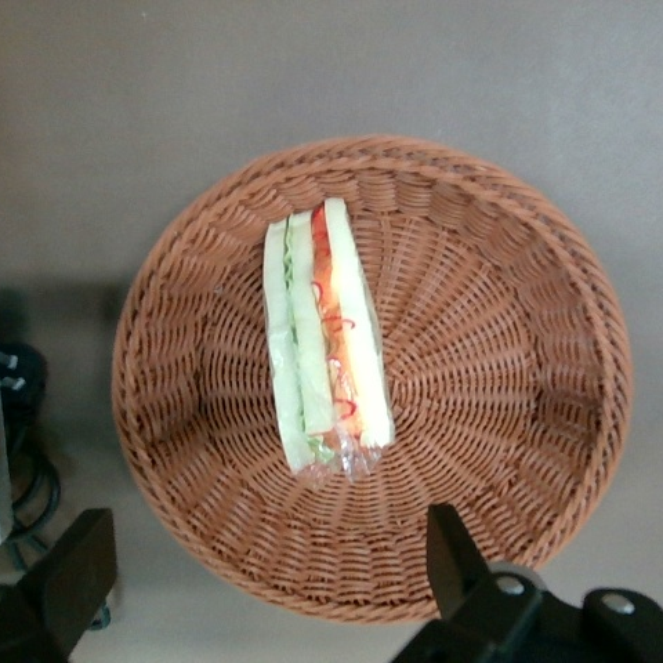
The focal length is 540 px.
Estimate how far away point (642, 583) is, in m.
0.382
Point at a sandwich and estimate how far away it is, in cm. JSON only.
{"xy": [326, 339], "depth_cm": 24.9}
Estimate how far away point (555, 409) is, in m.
0.329
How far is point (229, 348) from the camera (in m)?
0.342
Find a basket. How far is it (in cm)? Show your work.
Location: (517, 347)
Opposite edges: (138, 485), (601, 269)
Size in pixels = √((601 - 138)² + (485 - 269)²) = 511 px
Real size ≈ 29.1 cm
Depth = focal length × real size / size in pixels = 540 × 29.1 / 511 = 30.8 cm
